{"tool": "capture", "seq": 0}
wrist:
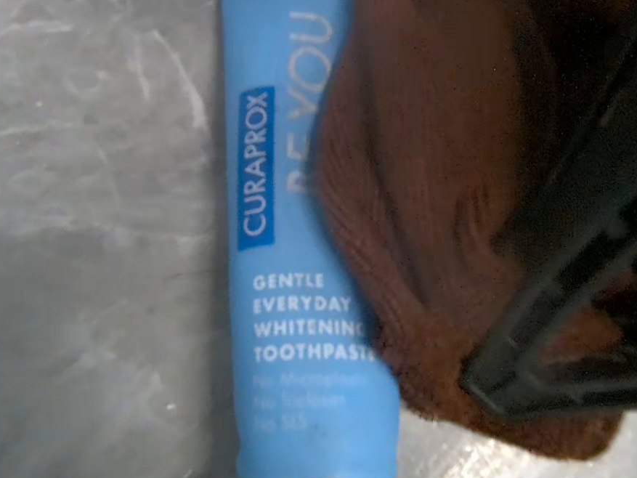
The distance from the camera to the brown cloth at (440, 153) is 3.3 inches.
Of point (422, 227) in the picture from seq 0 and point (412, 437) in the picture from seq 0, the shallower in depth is point (422, 227) in the picture from seq 0.
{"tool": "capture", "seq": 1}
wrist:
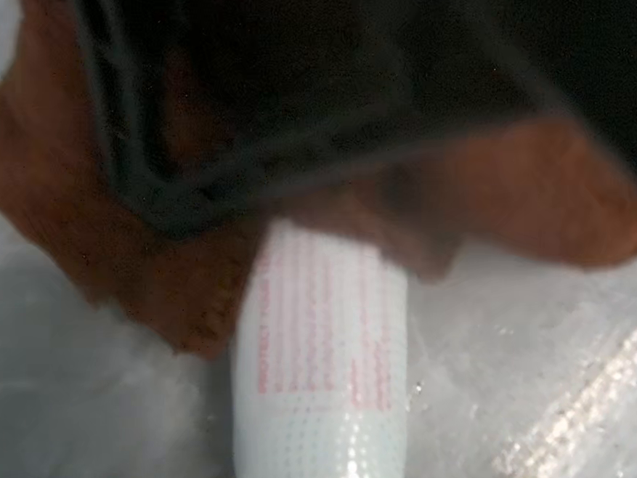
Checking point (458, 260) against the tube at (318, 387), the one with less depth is the tube at (318, 387).
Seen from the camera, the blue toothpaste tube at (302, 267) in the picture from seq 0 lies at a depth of 3.5 inches.
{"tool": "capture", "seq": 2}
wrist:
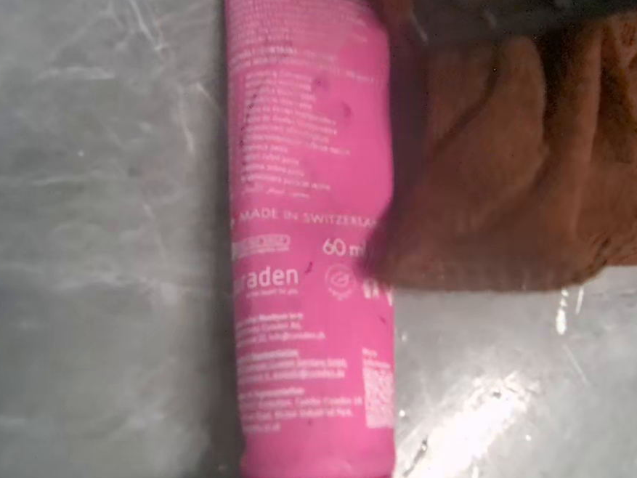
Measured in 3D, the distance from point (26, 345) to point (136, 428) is 1.1 inches.
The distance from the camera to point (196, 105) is 4.7 inches.
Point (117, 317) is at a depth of 4.1 inches.
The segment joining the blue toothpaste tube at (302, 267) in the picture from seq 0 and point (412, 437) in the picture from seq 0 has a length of 1.8 inches.
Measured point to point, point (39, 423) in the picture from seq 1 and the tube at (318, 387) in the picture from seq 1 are 2.7 inches apart.
